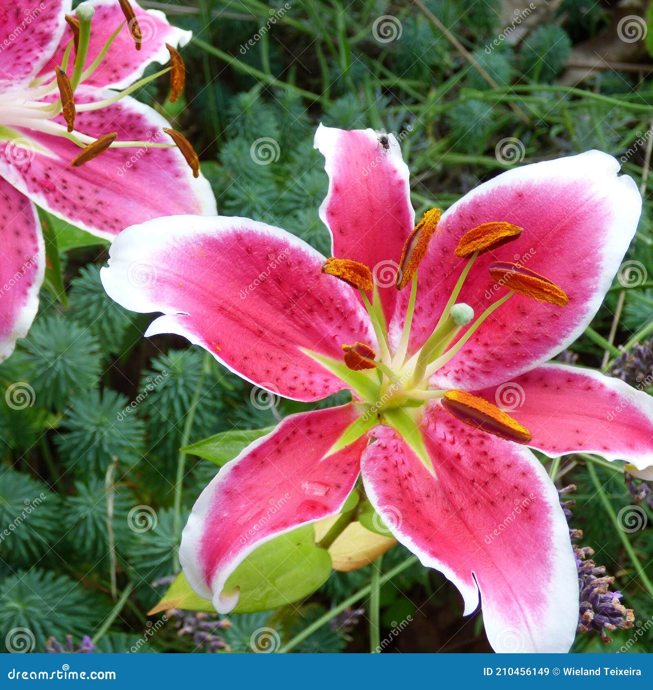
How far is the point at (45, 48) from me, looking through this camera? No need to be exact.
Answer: 343 millimeters.
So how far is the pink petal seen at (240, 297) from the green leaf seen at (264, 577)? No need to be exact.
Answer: 77 millimeters.
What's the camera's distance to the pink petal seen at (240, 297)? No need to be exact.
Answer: 295 millimeters.
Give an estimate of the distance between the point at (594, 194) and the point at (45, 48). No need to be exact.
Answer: 162 millimeters.
